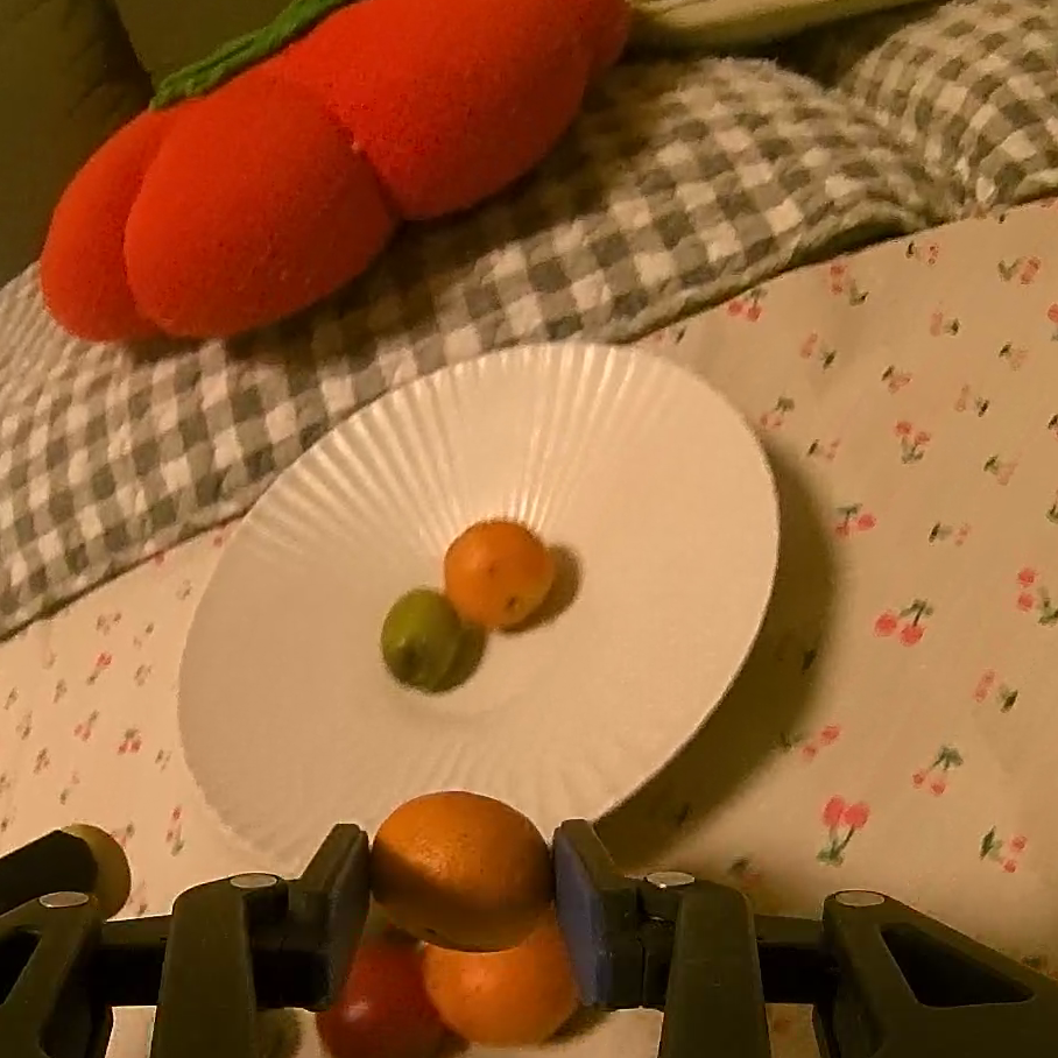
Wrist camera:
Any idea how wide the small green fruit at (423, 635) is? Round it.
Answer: 1 in
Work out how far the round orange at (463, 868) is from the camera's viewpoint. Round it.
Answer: 5 in
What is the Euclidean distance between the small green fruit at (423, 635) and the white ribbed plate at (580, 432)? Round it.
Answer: 4 in
